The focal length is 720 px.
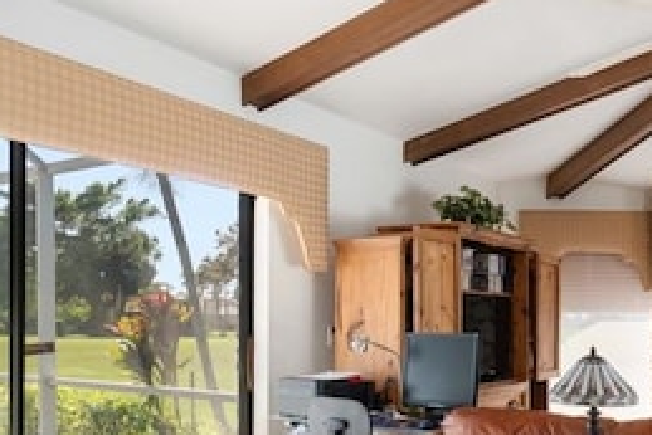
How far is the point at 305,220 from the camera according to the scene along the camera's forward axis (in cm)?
410

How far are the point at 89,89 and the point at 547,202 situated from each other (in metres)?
4.08

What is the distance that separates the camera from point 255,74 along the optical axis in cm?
382

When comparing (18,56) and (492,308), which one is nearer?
(18,56)

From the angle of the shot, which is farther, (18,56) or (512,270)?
(512,270)

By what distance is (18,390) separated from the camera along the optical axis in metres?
3.09

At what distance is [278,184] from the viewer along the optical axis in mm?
3925

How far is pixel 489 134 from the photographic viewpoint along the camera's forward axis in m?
4.64

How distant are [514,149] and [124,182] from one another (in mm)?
2841

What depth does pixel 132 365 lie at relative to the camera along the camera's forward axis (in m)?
3.64

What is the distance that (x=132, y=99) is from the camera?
3.31 meters

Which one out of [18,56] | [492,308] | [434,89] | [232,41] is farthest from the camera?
[492,308]

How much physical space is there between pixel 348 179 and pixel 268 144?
2.59ft

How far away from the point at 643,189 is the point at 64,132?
4.84 m

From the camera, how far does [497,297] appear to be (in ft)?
16.7

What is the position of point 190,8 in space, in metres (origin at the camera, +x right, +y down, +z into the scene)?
(-0.51, -0.82, 3.26)

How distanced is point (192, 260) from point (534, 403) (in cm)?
287

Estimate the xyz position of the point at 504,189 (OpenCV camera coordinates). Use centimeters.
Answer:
(153, -23, 608)

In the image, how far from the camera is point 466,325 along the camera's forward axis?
188 inches

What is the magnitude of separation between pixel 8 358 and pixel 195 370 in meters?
0.99

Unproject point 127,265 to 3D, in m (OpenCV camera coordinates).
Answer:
(-0.91, 0.25, 3.67)

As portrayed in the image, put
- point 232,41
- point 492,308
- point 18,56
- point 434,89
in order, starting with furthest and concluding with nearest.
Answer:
point 492,308 > point 434,89 > point 232,41 > point 18,56
